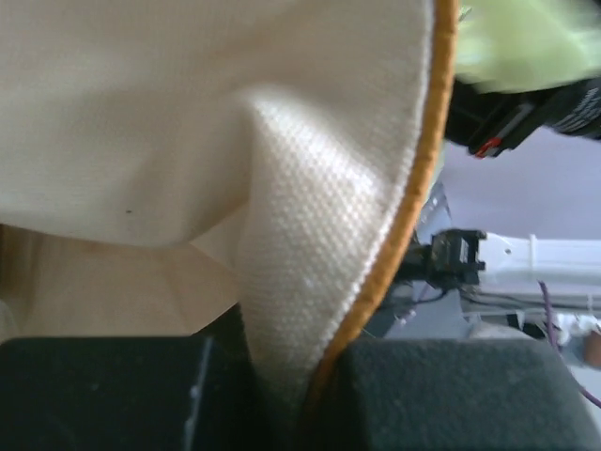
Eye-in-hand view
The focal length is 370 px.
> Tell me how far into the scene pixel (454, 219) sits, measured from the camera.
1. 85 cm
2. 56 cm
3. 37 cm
1. 85 cm
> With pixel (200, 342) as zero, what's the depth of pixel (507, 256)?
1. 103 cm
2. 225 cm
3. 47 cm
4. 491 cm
3. 47 cm
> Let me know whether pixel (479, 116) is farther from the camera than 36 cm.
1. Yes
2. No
2. No
